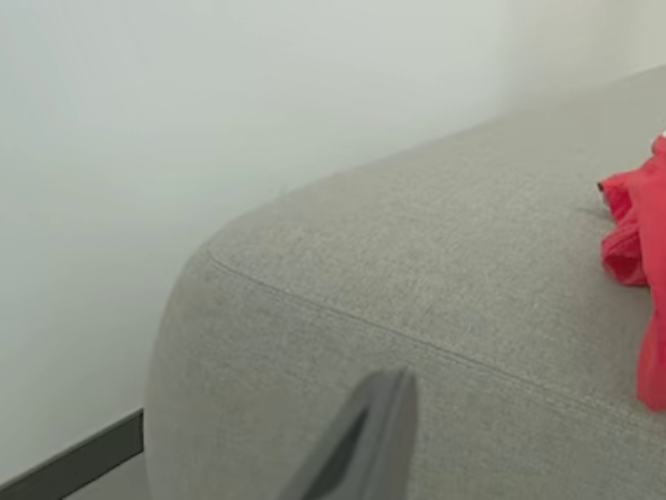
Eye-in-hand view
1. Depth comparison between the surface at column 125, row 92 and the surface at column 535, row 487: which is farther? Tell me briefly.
The farther one is the surface at column 125, row 92.
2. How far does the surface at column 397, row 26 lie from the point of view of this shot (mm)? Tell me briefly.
I'd say 997 millimetres.
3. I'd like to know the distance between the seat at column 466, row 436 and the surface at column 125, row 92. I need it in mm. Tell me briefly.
I get 459 millimetres.
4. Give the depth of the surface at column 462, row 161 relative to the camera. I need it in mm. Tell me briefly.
About 628 millimetres.
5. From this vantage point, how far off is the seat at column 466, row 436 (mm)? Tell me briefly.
Roughly 437 millimetres from the viewpoint.
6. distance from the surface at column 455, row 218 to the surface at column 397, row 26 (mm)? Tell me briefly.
Straight line: 503 millimetres.
